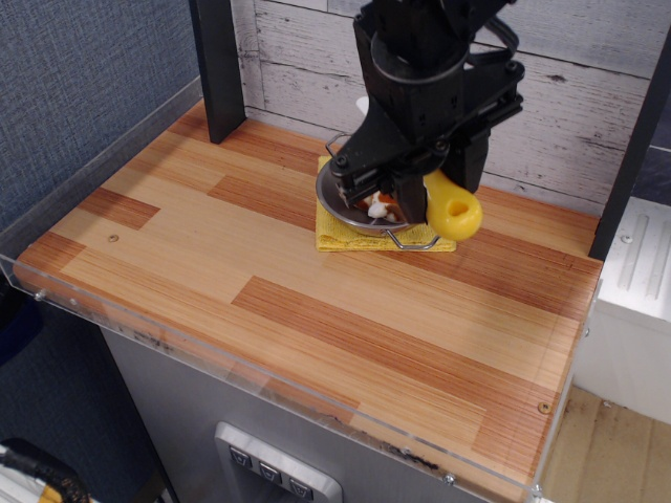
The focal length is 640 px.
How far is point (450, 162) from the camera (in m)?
0.348
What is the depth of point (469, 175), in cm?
33.2
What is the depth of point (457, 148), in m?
0.326
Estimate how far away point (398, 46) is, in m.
0.254
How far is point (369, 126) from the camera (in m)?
0.300
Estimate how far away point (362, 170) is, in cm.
31.1
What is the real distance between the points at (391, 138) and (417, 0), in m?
0.079
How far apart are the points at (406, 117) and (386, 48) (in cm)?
3.4
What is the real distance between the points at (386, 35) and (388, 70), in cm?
1.4
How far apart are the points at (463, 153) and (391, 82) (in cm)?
6.7
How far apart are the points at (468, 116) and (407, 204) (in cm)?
5.2
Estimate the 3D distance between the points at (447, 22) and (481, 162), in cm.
10.1
